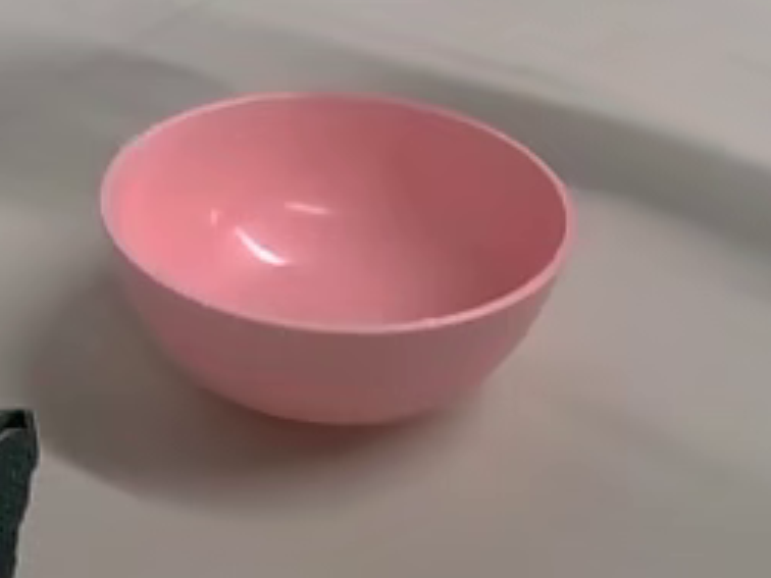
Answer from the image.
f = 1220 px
The pink bowl near (338, 258) is approximately 121mm in width.
In this image, the depth of the pink bowl near (338, 258) is roughly 399mm.
